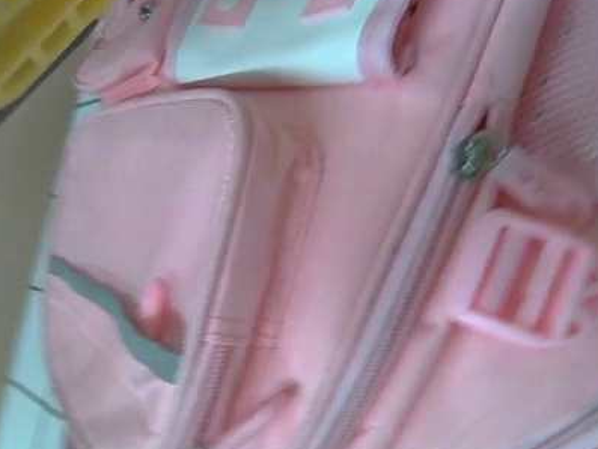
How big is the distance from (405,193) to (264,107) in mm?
76

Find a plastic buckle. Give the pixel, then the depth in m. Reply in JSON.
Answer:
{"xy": [527, 273], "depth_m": 0.164}

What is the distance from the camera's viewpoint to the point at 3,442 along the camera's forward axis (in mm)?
558

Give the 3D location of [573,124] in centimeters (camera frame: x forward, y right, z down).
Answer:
(17.3, 7.4, -2.7)

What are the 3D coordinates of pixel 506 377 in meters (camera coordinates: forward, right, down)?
(0.161, 0.055, 0.041)

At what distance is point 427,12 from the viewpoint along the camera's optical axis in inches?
7.61

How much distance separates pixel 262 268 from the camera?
186 millimetres

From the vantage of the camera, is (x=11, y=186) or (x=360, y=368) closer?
(x=360, y=368)

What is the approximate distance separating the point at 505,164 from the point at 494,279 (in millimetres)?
31

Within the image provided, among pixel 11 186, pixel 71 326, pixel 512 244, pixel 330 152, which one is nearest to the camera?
pixel 512 244

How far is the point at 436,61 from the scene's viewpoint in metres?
0.188

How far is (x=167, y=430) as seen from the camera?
0.618 feet

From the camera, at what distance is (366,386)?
165mm

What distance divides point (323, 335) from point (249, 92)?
11.0 centimetres

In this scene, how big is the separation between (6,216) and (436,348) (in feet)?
1.996

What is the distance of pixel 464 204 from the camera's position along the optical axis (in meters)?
0.171

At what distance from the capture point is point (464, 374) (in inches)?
6.47

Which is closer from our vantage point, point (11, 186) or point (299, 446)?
point (299, 446)
